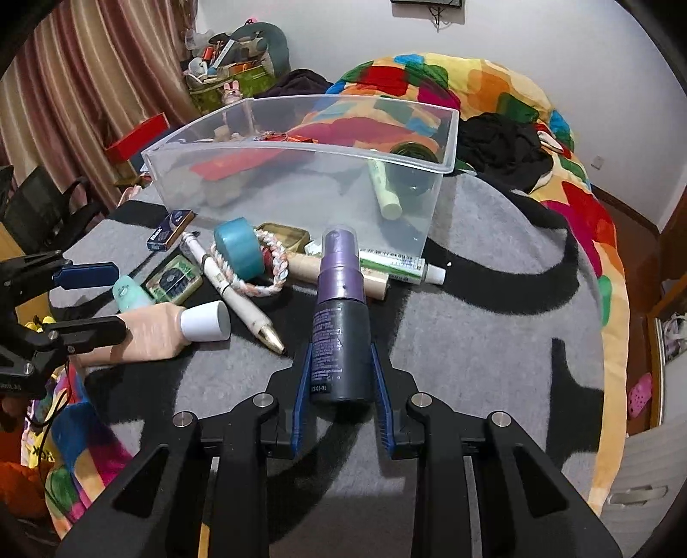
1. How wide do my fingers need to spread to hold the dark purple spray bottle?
The dark purple spray bottle: about 2.4 cm.
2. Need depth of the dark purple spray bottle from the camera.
Somewhere near 9.9 cm.
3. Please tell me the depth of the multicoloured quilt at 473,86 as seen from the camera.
Depth: 54.6 cm.
